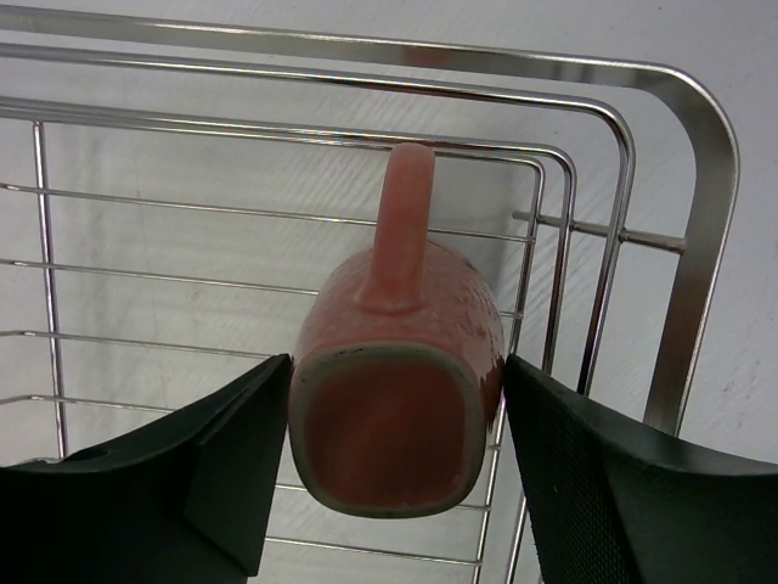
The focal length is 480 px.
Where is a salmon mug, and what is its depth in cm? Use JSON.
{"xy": [395, 388], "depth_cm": 10.5}
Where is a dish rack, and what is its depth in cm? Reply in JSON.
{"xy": [698, 248], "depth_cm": 9.9}
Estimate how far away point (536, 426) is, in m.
0.109
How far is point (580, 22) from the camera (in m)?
0.184
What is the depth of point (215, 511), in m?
0.086
